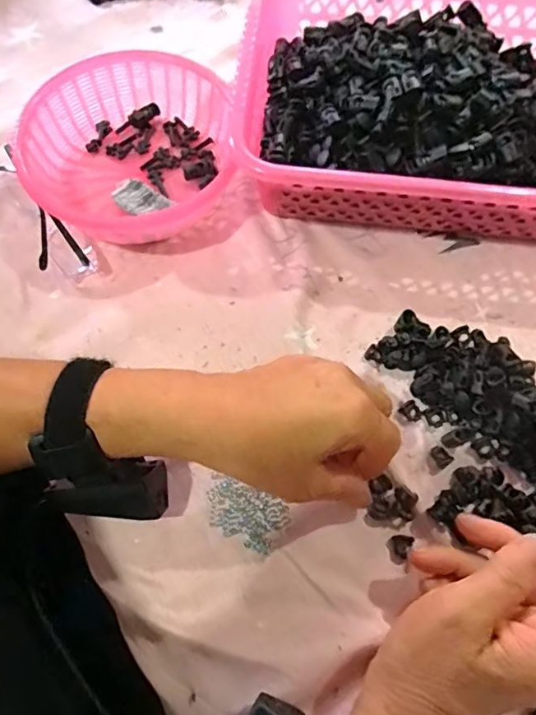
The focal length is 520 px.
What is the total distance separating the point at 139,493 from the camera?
0.965 feet

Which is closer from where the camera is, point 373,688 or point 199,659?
point 373,688

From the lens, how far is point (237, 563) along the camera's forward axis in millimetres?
315

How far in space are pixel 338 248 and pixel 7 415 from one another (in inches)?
10.58

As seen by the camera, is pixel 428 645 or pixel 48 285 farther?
pixel 48 285

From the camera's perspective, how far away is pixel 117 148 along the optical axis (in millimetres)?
440

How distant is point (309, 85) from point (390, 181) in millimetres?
110

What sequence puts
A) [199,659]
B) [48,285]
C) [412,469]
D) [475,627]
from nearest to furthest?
[475,627] → [199,659] → [412,469] → [48,285]

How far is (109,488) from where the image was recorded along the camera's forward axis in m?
0.293

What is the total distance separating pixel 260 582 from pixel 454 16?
45.9cm

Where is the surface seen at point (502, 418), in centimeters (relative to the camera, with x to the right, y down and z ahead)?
(15.1, 4.3, 35.5)

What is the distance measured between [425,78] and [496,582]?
32.4cm

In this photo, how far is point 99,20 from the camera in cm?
49.6

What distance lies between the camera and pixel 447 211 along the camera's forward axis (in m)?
0.393

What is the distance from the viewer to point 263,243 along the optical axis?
41.1 cm

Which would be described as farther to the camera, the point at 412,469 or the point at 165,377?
the point at 412,469

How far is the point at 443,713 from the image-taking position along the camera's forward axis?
9.46 inches

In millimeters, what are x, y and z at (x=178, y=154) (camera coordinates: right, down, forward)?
(-78, -167, 442)

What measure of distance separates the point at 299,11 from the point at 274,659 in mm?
482

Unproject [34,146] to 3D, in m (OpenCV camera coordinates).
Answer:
(-0.183, -0.161, 0.400)

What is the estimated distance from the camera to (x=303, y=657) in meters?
0.291

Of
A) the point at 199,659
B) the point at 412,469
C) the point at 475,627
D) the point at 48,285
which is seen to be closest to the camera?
the point at 475,627

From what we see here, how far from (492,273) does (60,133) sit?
363 mm
